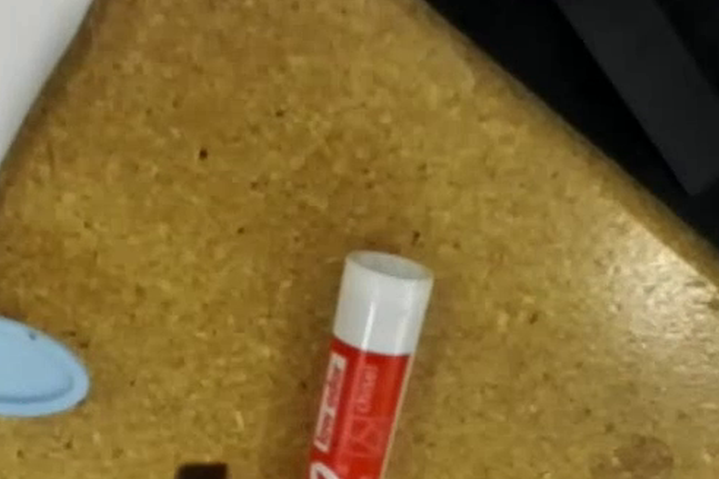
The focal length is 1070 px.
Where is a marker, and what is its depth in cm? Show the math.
Pixel: (387, 282)
Endpoints: (309, 449), (382, 468)
Apparent span = sqrt((382 - 309)**2 + (468 - 449)**2) = 75 px
Actual span ~ 1.5 cm
Distance from the camera = focal length * actual span / apparent span = 1070 * 1.5 / 75 = 21.4 cm
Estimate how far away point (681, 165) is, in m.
0.927
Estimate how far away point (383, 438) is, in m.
0.212
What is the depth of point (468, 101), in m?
0.208
